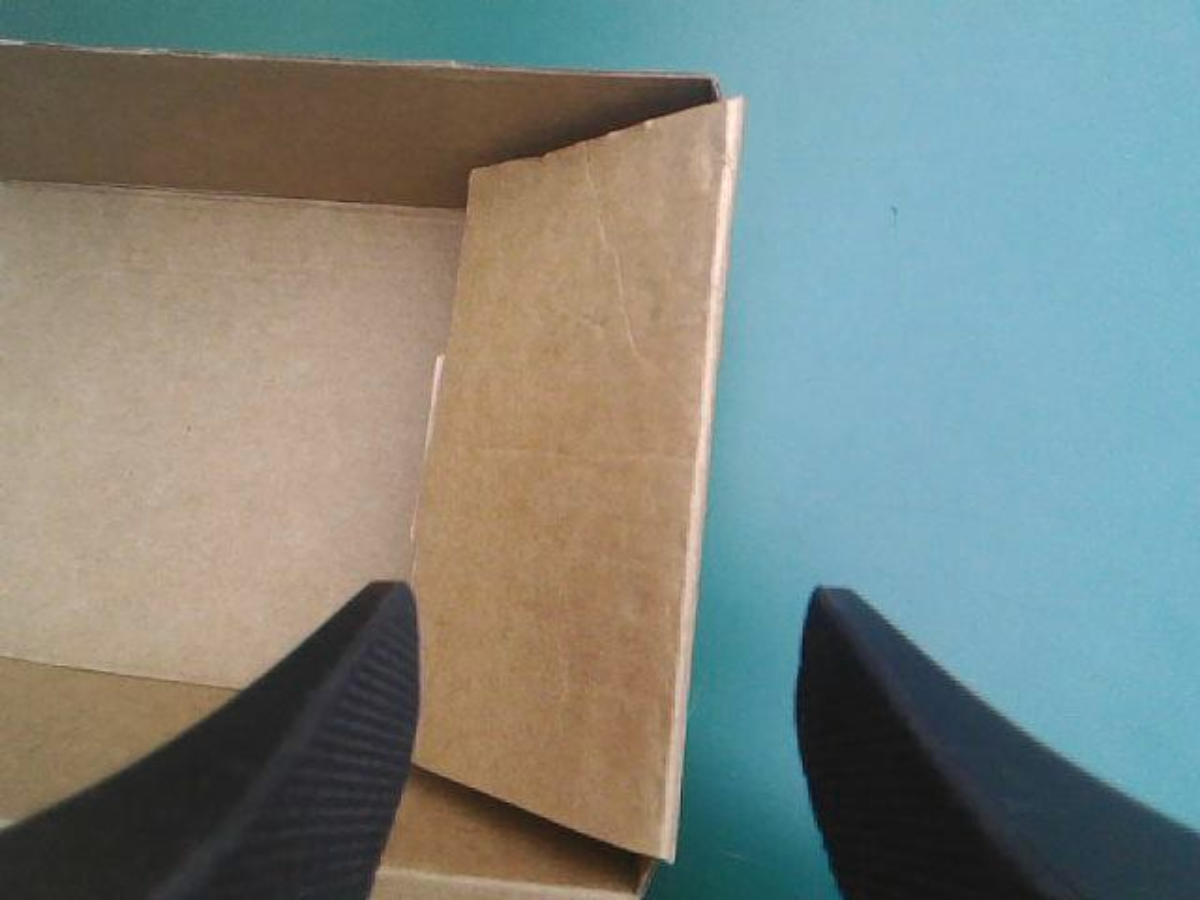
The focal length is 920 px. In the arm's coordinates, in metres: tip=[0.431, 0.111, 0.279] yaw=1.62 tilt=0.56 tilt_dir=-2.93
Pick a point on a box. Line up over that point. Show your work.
Box: pixel (351, 323)
Spot straight below the gripper: (637, 626)
Offset right in the image ≈ -0.109 m
Offset up in the image ≈ 0.099 m
Image right, in the arm's axes = (cos(yaw), sin(yaw)) = (cos(1.62), sin(1.62)) = (-0.049, 0.999)
Image up, in the arm's axes = (-sin(yaw), cos(yaw)) = (-0.999, -0.049)
Move = offset right * image right + offset up * image up = -0.109 * (-0.049, 0.999) + 0.099 * (-0.999, -0.049) = (-0.094, -0.114) m
Goal = tip + move = (0.431, 0.111) + (-0.094, -0.114) = (0.337, -0.003) m
Length of the move = sqrt((-0.094)^2 + (-0.114)^2) = 0.148 m
Already lined up (within 0.02 m)? 0.148 >= 0.02, so no
